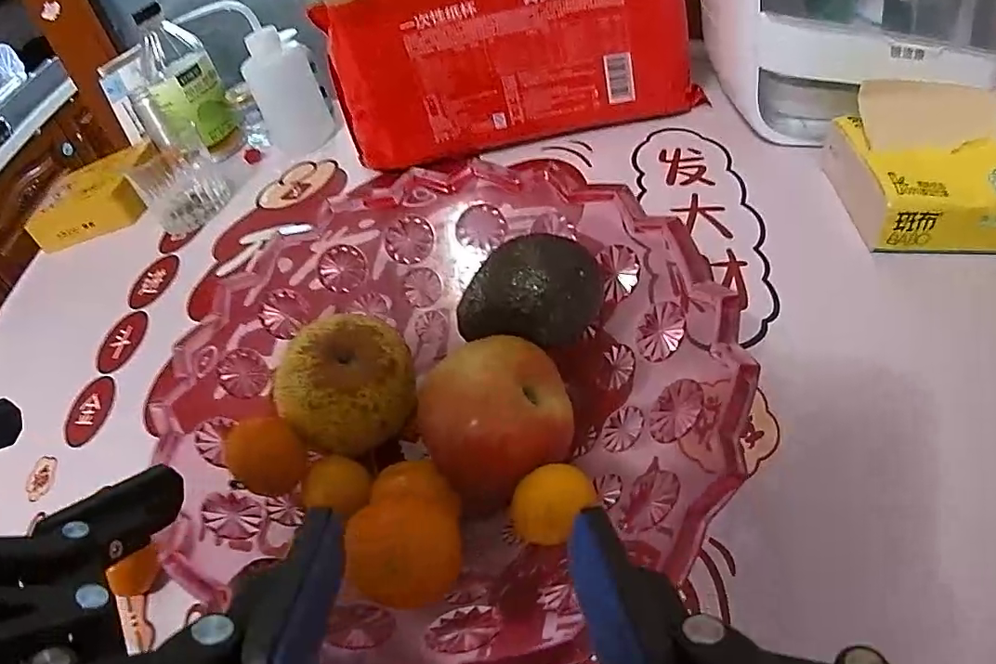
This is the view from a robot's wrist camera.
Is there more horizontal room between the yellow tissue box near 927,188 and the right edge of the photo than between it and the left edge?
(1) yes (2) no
2

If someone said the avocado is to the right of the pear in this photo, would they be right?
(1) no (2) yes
2

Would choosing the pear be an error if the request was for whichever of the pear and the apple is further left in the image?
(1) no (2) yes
1

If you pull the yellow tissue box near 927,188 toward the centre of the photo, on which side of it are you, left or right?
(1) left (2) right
1

